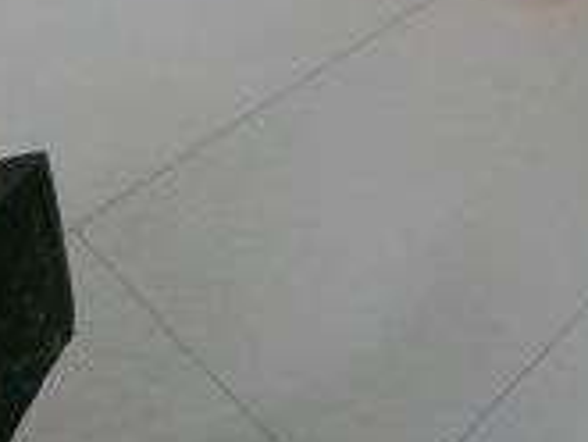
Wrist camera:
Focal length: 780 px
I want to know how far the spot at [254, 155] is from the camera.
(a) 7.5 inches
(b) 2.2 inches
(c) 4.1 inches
a
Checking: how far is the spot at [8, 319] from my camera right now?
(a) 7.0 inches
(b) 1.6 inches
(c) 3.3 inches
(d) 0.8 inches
c
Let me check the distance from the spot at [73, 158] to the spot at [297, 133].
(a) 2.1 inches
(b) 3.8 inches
a
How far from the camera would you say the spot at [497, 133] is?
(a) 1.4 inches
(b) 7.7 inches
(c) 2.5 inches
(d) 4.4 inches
b
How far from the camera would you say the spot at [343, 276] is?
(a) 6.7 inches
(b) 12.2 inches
a
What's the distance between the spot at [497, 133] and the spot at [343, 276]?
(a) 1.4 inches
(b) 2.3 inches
b
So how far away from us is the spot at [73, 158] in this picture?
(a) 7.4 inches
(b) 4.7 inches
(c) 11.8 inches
a
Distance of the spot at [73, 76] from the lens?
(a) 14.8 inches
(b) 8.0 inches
b
